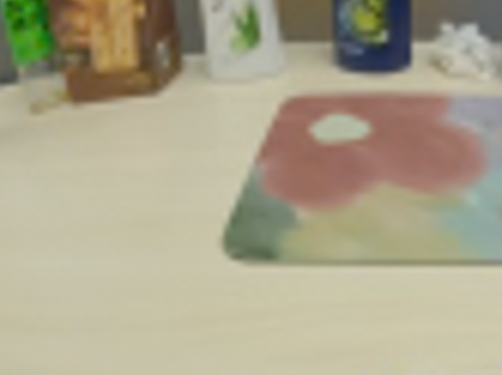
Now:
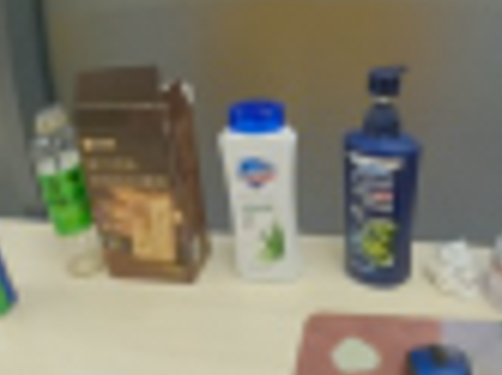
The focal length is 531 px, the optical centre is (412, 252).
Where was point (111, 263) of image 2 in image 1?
[73, 88]
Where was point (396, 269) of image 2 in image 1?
[392, 48]
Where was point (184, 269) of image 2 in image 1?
[149, 76]
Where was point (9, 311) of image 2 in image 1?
out of view
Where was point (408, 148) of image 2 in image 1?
out of view
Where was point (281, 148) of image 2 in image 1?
out of view
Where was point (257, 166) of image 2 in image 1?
out of view
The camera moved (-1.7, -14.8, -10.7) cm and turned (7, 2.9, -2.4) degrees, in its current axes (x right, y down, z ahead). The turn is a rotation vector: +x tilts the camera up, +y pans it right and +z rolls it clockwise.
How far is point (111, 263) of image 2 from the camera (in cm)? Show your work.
Same point in image 1: (73, 88)
Lens distortion: too large to triangulate
Depth by eye ≈ 56.2 cm
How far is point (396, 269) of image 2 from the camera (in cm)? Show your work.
Same point in image 1: (392, 48)
Lens distortion: too large to triangulate
Depth by eye ≈ 58.5 cm
